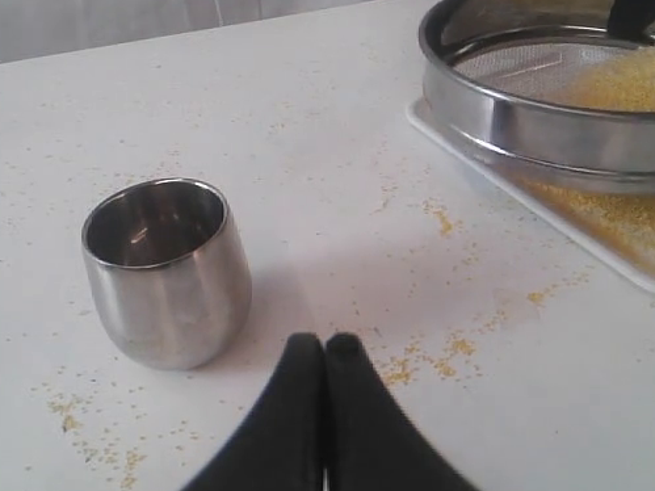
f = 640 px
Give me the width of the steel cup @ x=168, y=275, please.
Close to 6.9cm.
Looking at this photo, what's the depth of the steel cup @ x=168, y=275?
Around 26.5cm.
